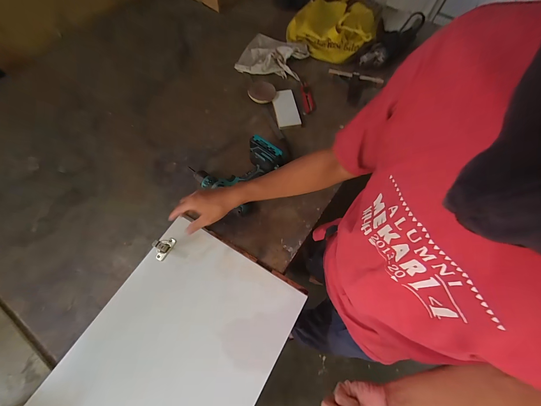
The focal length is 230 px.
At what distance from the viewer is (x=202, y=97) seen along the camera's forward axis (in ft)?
2.505

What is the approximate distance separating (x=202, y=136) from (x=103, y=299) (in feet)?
1.739

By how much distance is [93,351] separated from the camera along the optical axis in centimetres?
50.8

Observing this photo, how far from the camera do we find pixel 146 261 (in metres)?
0.563

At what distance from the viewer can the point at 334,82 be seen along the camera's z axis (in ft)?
2.738

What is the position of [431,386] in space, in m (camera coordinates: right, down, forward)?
(0.243, 0.279, 0.345)

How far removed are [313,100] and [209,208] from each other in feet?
2.000

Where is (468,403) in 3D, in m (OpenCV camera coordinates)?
(0.280, 0.285, 0.323)

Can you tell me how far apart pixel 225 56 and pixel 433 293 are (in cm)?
122.6

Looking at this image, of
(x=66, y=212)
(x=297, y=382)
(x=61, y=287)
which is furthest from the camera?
(x=297, y=382)

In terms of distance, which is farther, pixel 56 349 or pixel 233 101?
pixel 233 101

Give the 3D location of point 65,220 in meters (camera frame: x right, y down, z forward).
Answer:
(-0.552, 0.048, 0.615)

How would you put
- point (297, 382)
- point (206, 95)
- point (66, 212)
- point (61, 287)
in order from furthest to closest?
point (297, 382)
point (206, 95)
point (66, 212)
point (61, 287)

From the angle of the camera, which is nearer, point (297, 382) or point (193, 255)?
point (193, 255)

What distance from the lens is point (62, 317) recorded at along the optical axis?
1.726 ft

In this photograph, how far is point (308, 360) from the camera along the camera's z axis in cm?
117.8

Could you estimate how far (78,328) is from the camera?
51.7 centimetres

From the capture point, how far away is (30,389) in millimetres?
474

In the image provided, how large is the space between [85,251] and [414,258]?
0.728m

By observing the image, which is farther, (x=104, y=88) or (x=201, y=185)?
(x=104, y=88)

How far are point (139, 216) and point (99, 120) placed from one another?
14.87 inches

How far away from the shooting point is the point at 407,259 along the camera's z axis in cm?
26.2

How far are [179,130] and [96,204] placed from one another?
0.336 metres
